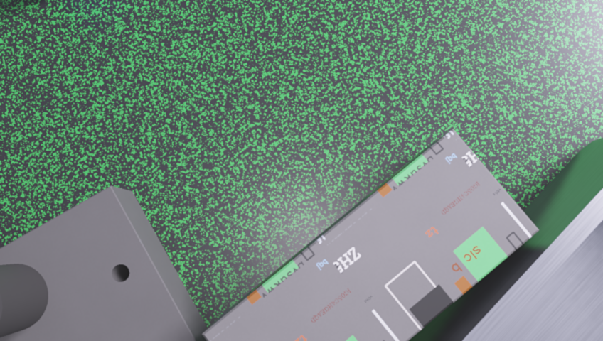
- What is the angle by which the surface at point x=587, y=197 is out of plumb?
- 0°.
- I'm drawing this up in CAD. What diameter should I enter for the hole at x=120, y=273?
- 8 millimeters.
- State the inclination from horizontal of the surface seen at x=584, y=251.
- 0°.
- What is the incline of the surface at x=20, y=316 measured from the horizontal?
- 90°.
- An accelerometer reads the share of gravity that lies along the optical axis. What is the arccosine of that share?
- 6°.
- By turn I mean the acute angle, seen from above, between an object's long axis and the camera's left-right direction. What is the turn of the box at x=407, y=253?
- 39°.
